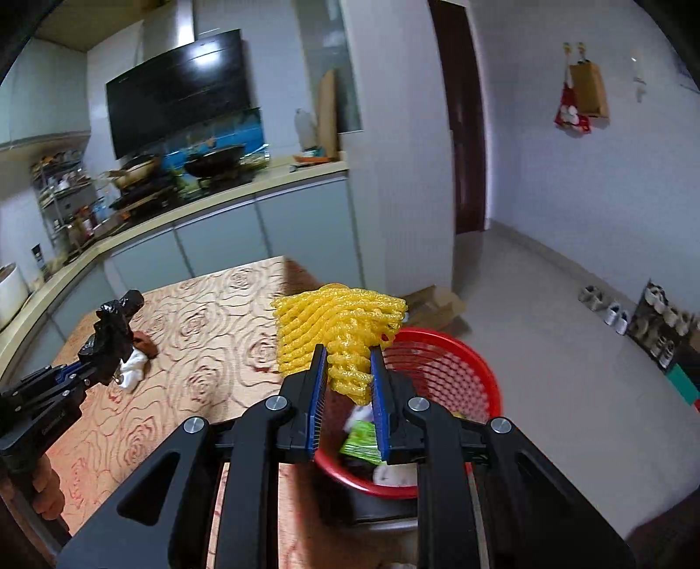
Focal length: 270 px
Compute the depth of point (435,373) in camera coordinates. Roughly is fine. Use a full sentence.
Seen from the camera, point (435,373) lies at a depth of 13 in.
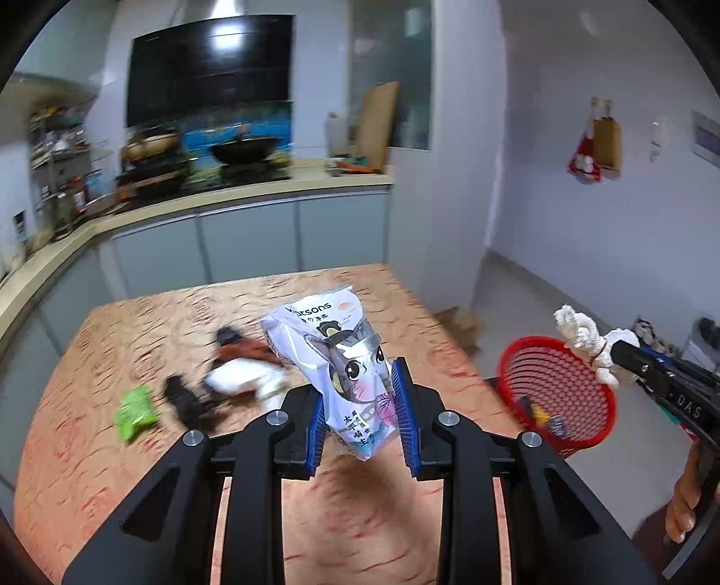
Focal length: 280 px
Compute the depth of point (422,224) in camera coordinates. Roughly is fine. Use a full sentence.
Seen from the camera, point (422,224) lies at a depth of 37 in.
